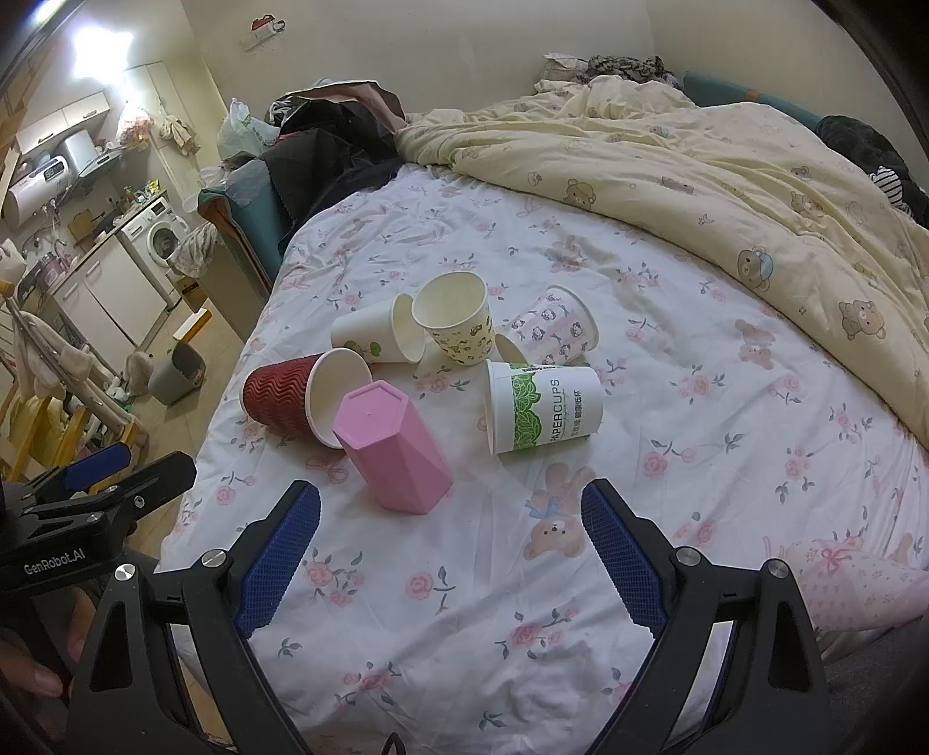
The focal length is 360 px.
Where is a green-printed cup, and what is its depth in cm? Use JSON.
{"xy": [546, 407], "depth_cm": 23.5}
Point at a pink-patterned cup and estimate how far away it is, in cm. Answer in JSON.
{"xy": [558, 329], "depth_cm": 27.8}
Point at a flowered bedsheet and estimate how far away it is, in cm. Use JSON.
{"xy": [726, 407], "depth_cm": 23.7}
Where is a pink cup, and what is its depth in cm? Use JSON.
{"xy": [395, 453], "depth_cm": 21.1}
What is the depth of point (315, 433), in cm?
26.8
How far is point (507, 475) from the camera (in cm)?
26.5
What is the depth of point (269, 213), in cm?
56.5
